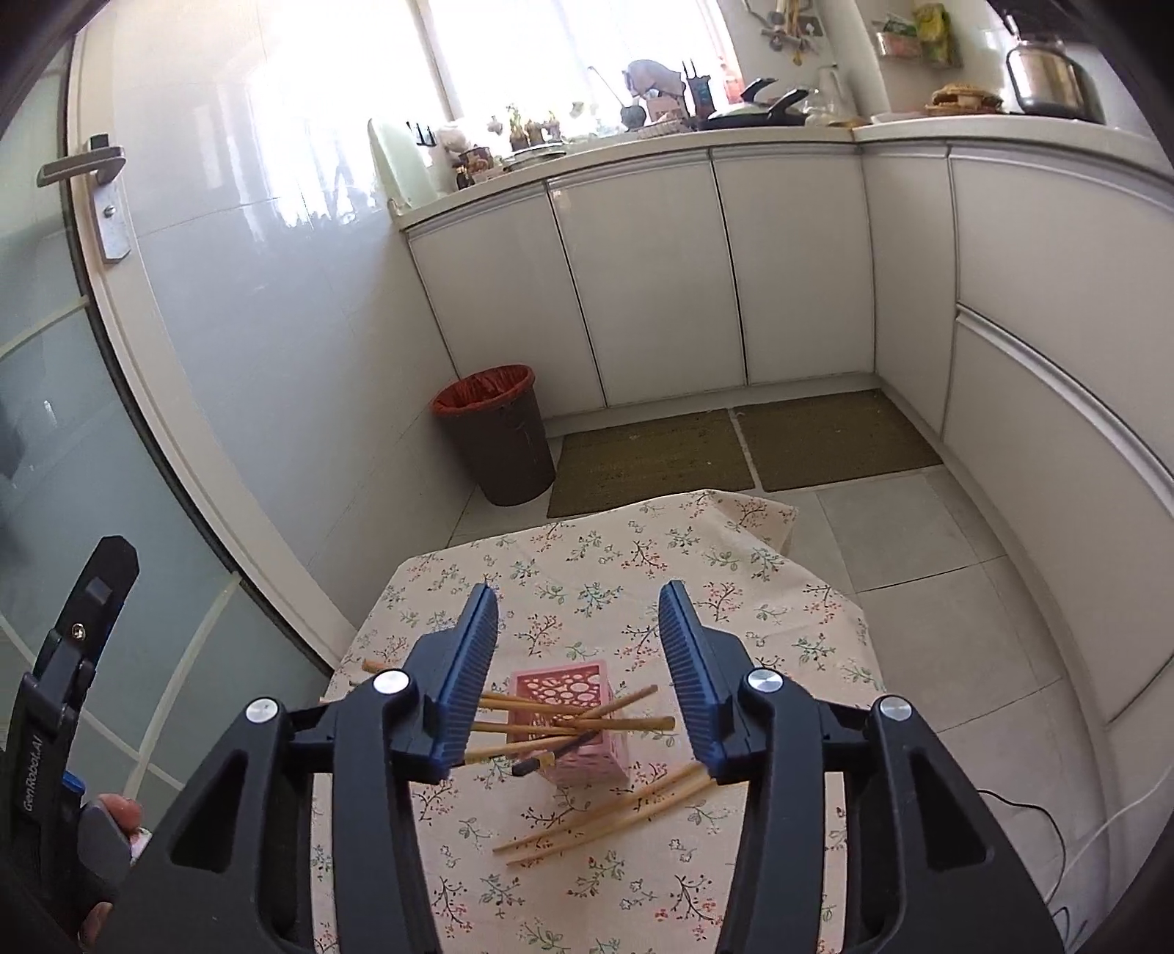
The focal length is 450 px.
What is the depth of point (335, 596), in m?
0.694
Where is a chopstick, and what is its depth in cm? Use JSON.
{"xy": [687, 770], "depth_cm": 32.1}
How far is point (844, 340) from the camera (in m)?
1.055
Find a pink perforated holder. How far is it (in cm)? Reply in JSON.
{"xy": [580, 684], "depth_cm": 32.4}
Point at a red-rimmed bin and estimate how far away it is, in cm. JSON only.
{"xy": [486, 412], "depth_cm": 99.5}
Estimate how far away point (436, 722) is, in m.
0.072
